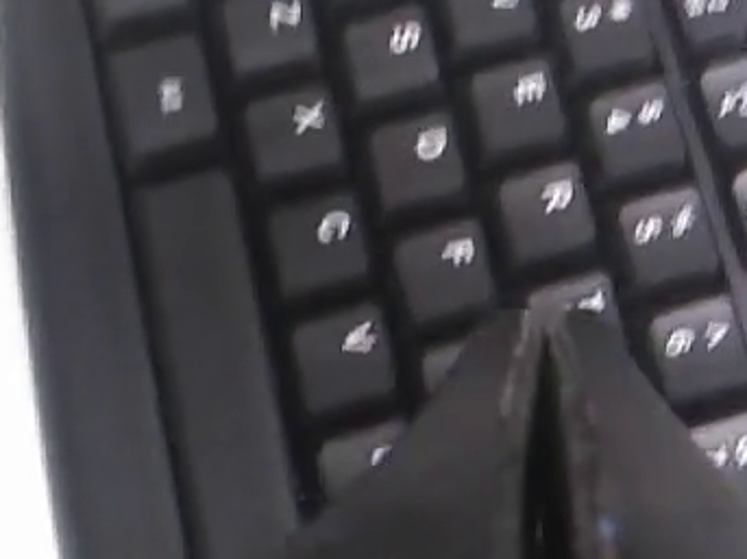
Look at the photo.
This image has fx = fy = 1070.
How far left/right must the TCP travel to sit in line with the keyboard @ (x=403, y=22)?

Left by 0.9 in

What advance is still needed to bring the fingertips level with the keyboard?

About 3.3 in

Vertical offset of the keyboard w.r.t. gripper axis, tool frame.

Up by 1.1 in

